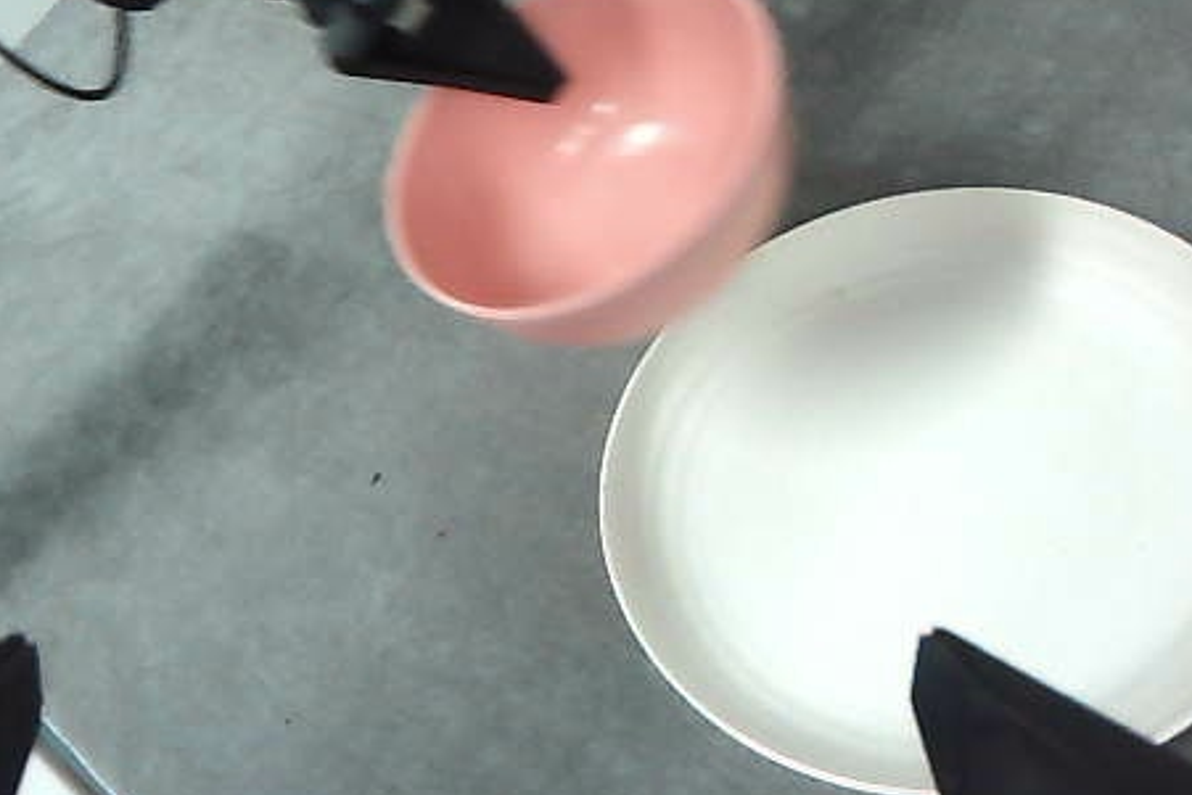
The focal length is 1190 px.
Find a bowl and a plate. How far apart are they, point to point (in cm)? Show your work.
Bowl: at (596, 151), depth ~ 40.8 cm
Plate: at (955, 484), depth ~ 36.5 cm
Offset across the image ~ 15.3 cm
Depth offset = 40.8 - 36.5 = 4.3 cm
Straight-line distance = sqrt(offset across the image**2 + depth offset**2) = sqrt(15.3**2 + 4.3**2) = 15.9 cm
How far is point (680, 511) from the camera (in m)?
0.397
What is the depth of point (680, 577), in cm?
38.4
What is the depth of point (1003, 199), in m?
0.390
